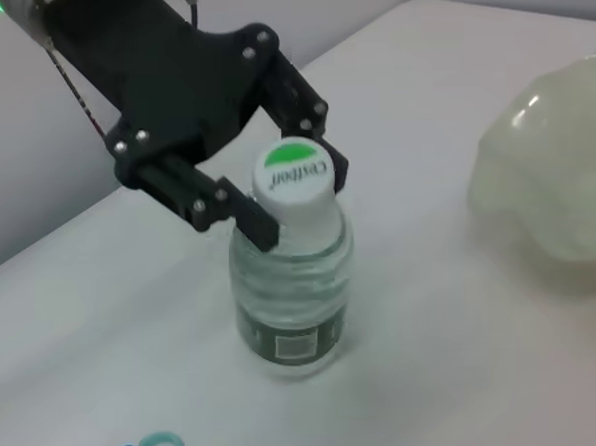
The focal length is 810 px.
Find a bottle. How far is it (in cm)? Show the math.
Location: (288, 287)
Opposite edges: (231, 248), (348, 262)
Span in the image = √((348 - 231)² + (262 - 248)²) = 118 px
Physical span ≈ 5.6 cm
Depth = focal length × physical span / span in the image = 810 × 5.6 / 118 = 38.4 cm
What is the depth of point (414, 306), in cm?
46.9
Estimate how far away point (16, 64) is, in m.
0.785
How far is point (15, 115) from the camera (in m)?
0.798
